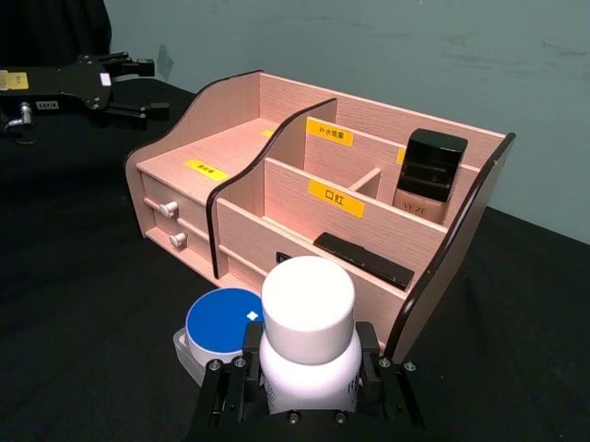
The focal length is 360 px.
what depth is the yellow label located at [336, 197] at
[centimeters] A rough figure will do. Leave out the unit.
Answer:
28
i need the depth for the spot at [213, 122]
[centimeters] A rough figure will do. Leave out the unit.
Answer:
39
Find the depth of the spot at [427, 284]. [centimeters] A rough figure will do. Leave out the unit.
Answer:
21
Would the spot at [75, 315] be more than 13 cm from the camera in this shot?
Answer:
Yes
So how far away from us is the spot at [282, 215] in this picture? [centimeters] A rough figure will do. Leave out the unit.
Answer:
33
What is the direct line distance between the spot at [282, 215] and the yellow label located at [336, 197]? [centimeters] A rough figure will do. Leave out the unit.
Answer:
7
